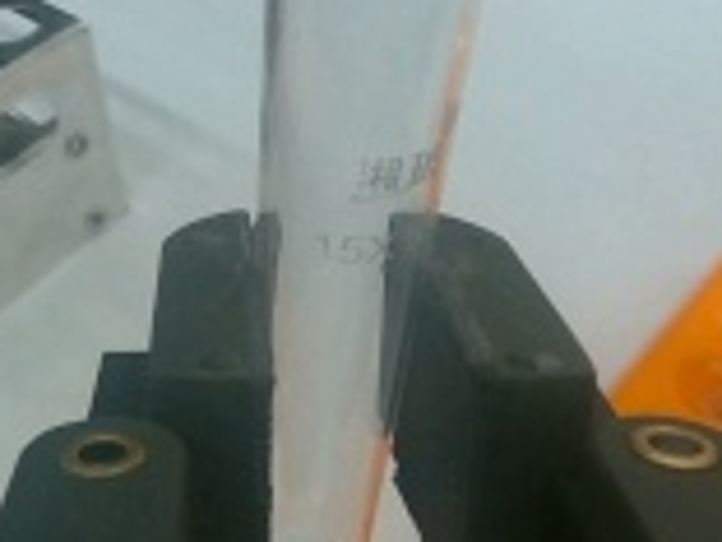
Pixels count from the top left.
Could you estimate how far point x=479, y=280 is from the camera? Tell me briefly. -> Its depth is about 9.2 cm.
how far is it point x=34, y=30 to point x=543, y=335
Tell me briefly. -> Straight line: 23.7 cm.
Of point x=543, y=335 and point x=85, y=252, is the latter farther from the camera? Reply YES or NO. -> YES
